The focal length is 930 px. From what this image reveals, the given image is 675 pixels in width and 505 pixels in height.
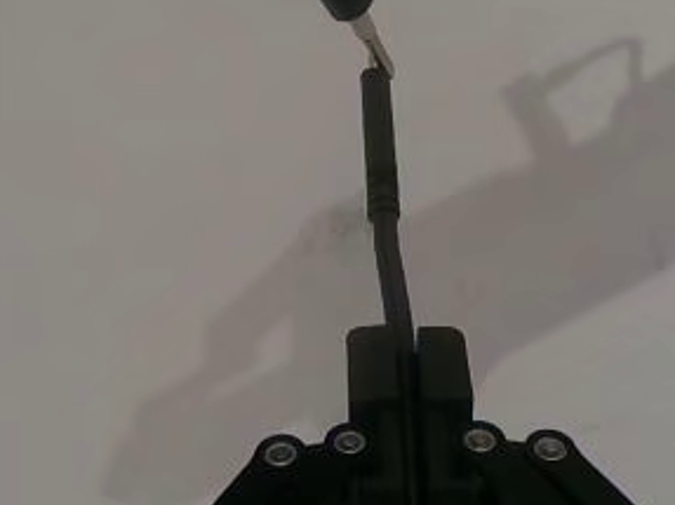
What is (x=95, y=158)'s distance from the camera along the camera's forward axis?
15.60 inches

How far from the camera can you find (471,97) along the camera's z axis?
1.030 ft

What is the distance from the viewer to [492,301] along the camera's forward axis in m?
0.272

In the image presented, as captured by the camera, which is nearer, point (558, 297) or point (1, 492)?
point (558, 297)

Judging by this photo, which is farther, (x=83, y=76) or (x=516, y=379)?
(x=83, y=76)

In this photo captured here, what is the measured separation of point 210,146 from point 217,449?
12.5cm

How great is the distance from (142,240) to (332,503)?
0.754ft

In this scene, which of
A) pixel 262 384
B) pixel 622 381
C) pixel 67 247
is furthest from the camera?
pixel 67 247

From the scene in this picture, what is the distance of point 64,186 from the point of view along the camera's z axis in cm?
39.9

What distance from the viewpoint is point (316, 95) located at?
348 millimetres

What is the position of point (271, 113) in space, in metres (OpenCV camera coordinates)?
(-0.025, -0.053, 0.355)

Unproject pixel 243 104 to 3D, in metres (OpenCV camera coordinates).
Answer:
(-0.037, -0.058, 0.365)

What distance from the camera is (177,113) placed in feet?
1.256

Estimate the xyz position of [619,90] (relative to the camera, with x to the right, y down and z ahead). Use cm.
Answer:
(8.9, -5.1, 28.9)

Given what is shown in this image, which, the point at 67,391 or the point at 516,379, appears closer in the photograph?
the point at 516,379

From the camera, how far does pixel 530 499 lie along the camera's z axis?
14.0 centimetres

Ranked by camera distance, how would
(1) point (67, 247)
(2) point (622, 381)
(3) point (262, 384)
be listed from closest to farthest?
1. (2) point (622, 381)
2. (3) point (262, 384)
3. (1) point (67, 247)

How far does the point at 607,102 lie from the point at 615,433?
0.109m

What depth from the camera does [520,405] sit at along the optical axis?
0.252 meters

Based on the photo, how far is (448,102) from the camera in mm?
318

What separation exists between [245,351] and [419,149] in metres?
0.089

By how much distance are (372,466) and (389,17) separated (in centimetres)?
23.9

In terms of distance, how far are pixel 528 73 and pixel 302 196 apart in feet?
0.289
